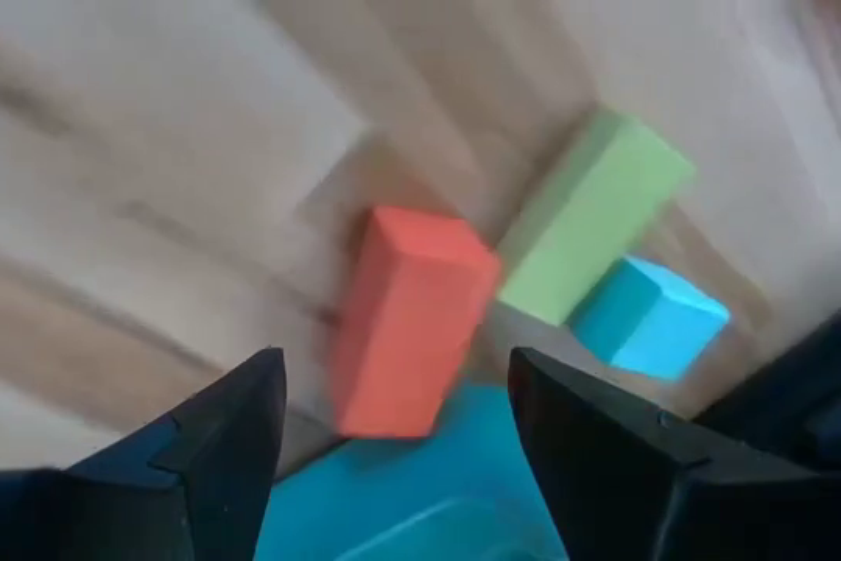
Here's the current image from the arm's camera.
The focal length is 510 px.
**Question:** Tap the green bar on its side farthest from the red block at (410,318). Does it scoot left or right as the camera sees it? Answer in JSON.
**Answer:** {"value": "left"}

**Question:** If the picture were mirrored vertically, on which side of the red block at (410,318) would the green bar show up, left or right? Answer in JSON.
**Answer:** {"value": "right"}

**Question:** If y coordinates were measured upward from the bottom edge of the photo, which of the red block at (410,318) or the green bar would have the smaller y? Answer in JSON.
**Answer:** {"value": "the red block"}

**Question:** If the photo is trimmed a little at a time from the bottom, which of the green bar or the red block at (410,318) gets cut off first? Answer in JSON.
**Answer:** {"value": "the red block"}

